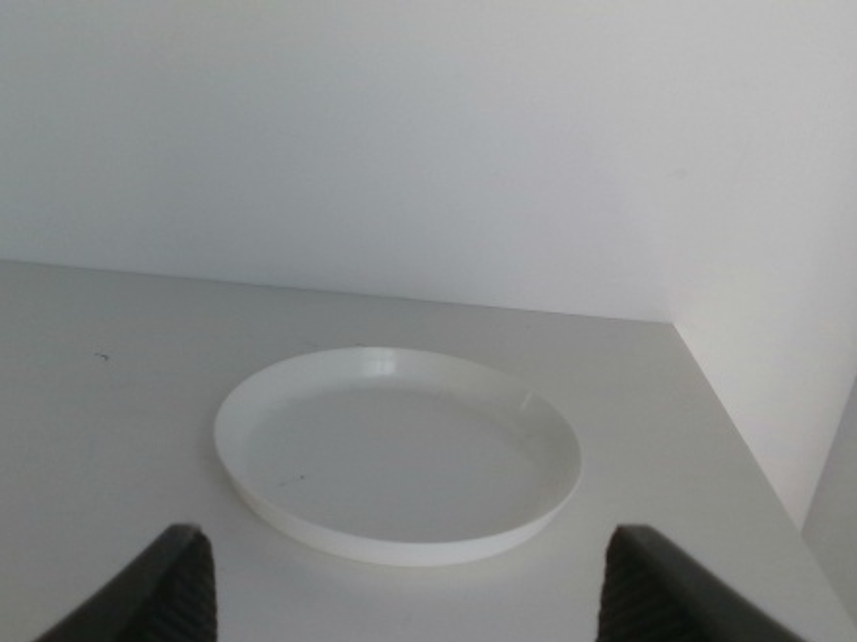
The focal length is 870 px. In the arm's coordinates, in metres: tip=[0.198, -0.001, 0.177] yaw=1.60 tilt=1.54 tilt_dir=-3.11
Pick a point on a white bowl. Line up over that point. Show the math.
White bowl: at (398, 452)
Going straight down, the gripper lands: below the image
Offset right in the image ≈ 0.013 m
Offset up in the image ≈ 0.309 m
Image right, in the arm's axes = (cos(yaw), sin(yaw)) = (cos(1.60), sin(1.60)) = (-0.029, 1.000)
Image up, in the arm's axes = (-sin(yaw), cos(yaw)) = (-1.000, -0.029)
Move = offset right × image right + offset up × image up = 0.013 × (-0.029, 1.000) + 0.309 × (-1.000, -0.029) = (-0.309, 0.004) m
Goal = tip + move = (0.198, -0.001) + (-0.309, 0.004) = (-0.111, 0.003) m
Distance to move = √((-0.309)² + 0.004²) = 0.309 m
Lined up to begin with (within 0.02 m)? 0.309 ≥ 0.02, so no
